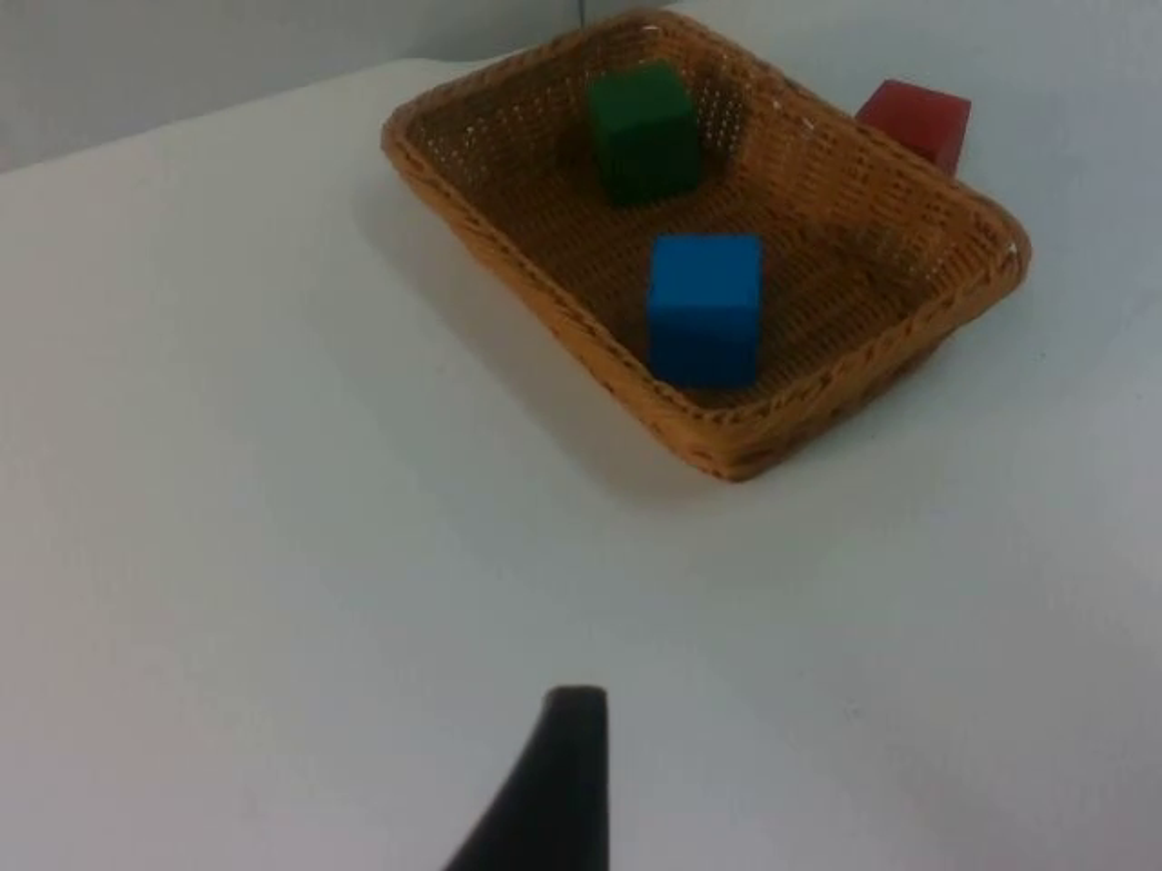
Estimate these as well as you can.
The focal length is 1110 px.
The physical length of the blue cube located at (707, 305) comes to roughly 2.8 inches.
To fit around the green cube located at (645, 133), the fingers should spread 2.2 inches.
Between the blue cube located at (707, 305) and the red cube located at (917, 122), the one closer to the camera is the blue cube.
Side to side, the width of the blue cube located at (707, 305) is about 1.9 inches.
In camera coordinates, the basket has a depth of 19.7 inches.
